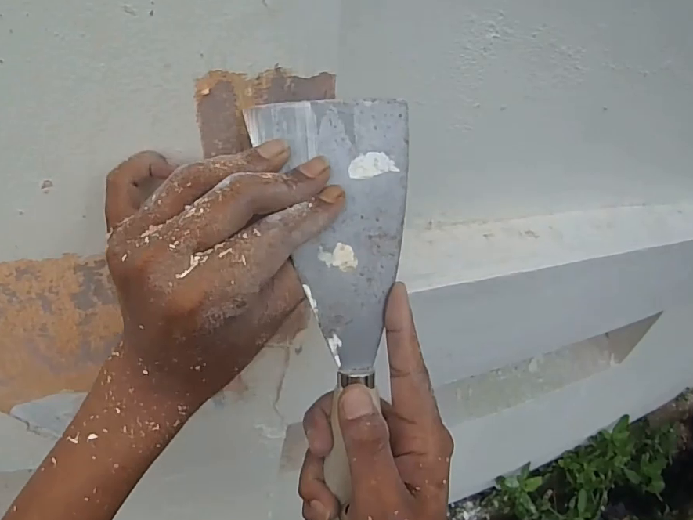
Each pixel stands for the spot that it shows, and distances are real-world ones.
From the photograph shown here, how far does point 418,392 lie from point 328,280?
0.063 meters

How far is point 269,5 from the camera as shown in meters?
0.168

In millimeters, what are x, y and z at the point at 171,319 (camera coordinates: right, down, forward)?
(-62, 21, 163)

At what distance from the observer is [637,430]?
215.4cm

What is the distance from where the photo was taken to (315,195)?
0.647 ft

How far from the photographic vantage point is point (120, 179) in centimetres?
17.8

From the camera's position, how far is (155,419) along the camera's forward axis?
7.93 inches

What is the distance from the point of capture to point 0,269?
199 mm

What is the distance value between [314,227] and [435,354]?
0.294 metres

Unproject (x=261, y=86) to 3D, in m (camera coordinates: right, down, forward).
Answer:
(-0.032, -0.074, 0.192)

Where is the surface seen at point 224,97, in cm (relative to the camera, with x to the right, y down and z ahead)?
(-4.7, -6.9, 19.0)

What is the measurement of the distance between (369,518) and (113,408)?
13.1cm

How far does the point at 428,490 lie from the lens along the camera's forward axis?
0.193 m

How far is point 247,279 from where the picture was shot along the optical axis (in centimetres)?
16.8

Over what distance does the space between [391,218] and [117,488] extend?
0.187m

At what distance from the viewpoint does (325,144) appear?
20.6 centimetres
